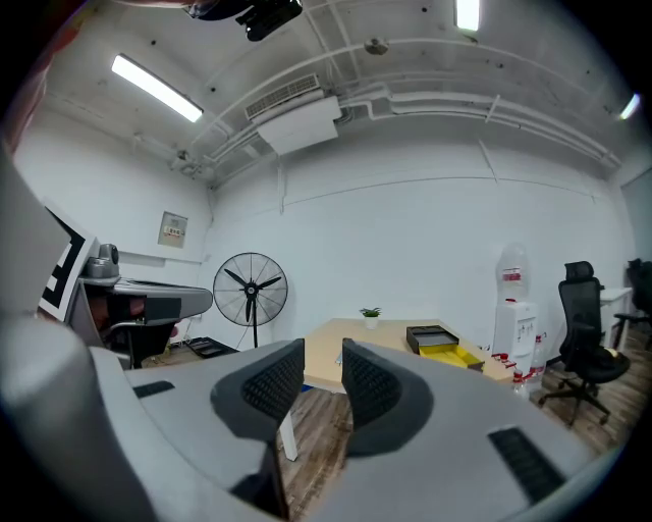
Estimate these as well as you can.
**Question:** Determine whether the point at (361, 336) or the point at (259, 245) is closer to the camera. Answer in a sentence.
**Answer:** The nearer to the camera, of the point at (361, 336) and the point at (259, 245), is the point at (361, 336).

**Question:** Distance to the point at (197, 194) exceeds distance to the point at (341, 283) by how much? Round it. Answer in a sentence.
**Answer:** The front-to-back separation from the point at (341, 283) back to the point at (197, 194) is 0.7 meters.

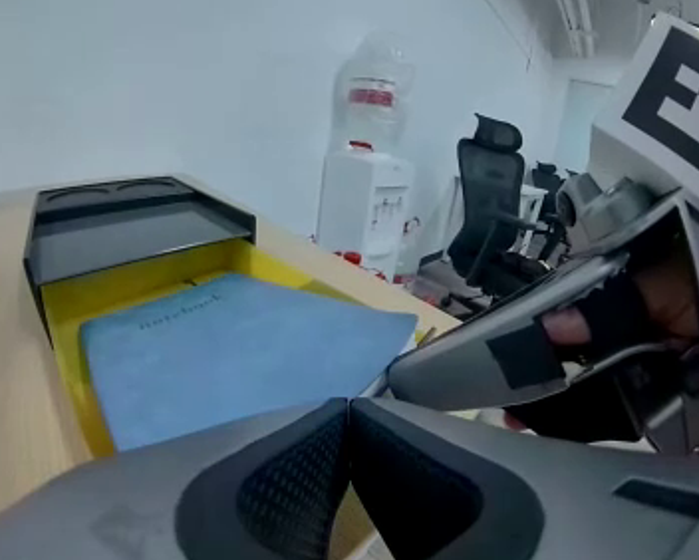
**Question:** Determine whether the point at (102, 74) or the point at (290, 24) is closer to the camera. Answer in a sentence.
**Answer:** The nearer to the camera, of the point at (102, 74) and the point at (290, 24), is the point at (102, 74).

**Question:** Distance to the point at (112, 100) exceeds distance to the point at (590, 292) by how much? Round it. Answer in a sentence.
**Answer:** The front-to-back separation from the point at (590, 292) back to the point at (112, 100) is 0.5 meters.

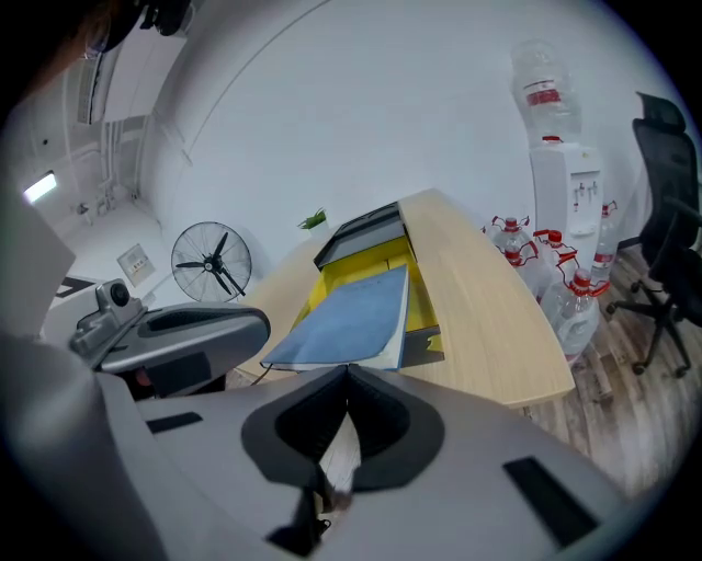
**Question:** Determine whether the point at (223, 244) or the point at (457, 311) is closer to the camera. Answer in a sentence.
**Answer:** The nearer to the camera, of the point at (223, 244) and the point at (457, 311), is the point at (457, 311).

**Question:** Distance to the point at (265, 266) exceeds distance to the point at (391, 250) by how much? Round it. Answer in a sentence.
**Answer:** The front-to-back separation from the point at (391, 250) back to the point at (265, 266) is 1.2 meters.

